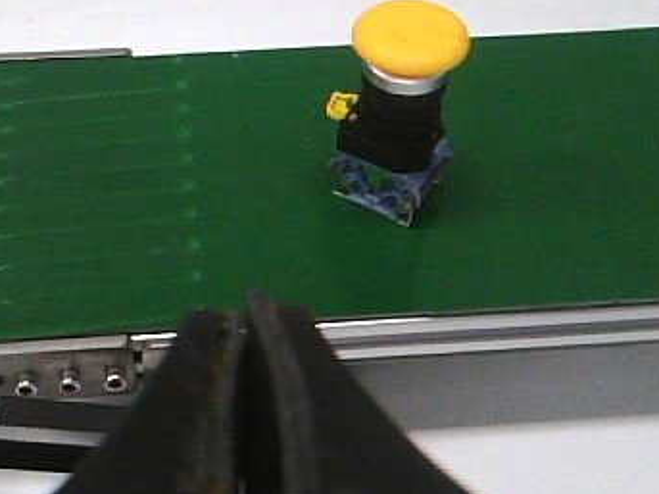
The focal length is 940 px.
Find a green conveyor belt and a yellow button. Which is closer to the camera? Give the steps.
Green conveyor belt: pixel (636, 166), depth ≈ 36.6 cm
Yellow button: pixel (406, 37), depth ≈ 30.2 cm
Comparison: 30.2 < 36.6
Closer: yellow button
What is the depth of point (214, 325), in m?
0.110
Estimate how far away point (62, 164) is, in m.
0.368
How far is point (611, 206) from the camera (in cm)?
35.1
